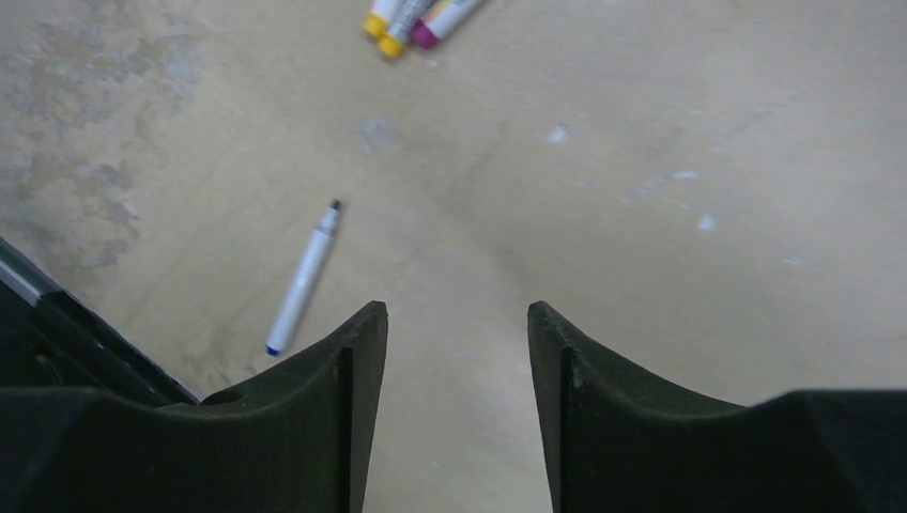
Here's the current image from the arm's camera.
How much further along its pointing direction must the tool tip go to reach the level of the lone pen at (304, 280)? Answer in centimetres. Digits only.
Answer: 5.4
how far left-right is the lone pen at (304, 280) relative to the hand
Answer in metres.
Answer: 0.076 left
